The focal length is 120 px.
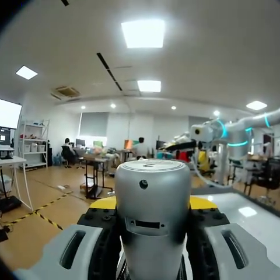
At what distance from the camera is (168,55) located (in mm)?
1847

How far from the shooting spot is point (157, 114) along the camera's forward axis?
16.648 ft

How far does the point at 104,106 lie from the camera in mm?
4676

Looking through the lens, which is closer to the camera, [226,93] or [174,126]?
[226,93]

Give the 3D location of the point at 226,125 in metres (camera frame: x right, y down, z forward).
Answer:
(0.412, -0.074, 0.486)

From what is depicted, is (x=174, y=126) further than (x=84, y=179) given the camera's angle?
Yes

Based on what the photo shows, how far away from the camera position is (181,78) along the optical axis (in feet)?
8.41

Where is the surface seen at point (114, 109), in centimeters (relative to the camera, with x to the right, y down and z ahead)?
(-108.1, -125.5, 502.4)

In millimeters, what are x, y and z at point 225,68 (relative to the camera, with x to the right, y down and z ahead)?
(1651, -1486, 1734)

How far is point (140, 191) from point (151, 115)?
16.845 feet

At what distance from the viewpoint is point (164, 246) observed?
60mm

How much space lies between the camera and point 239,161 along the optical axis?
6.006 feet

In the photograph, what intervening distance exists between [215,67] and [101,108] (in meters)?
4.37

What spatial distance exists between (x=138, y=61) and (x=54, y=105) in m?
4.01

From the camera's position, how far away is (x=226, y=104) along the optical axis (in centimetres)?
342.4

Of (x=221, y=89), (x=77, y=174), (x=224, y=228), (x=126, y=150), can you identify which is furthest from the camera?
(x=126, y=150)

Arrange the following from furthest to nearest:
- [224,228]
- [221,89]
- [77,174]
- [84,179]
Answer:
1. [77,174]
2. [84,179]
3. [221,89]
4. [224,228]

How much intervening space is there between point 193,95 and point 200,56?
187.4 centimetres

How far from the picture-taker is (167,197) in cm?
6.3

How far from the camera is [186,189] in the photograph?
70 millimetres

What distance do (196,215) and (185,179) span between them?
2.7 cm

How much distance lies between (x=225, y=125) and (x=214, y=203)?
377 mm
